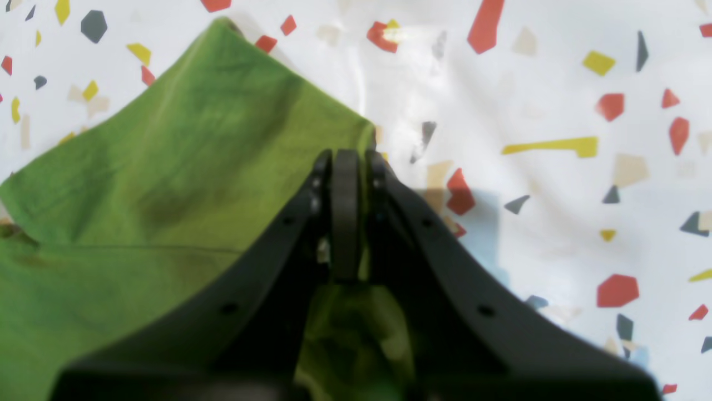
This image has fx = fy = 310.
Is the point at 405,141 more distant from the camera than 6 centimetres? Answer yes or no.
yes
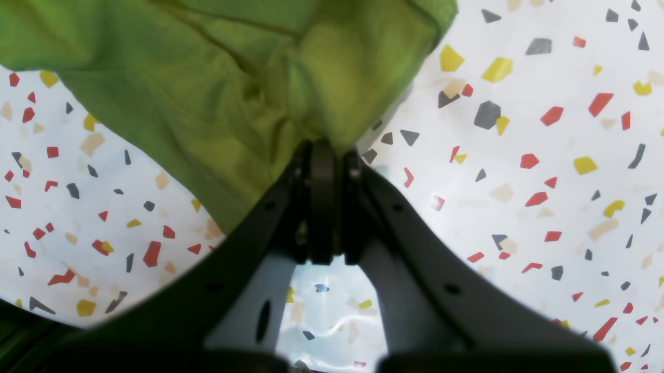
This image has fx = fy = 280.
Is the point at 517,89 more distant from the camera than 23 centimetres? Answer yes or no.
no
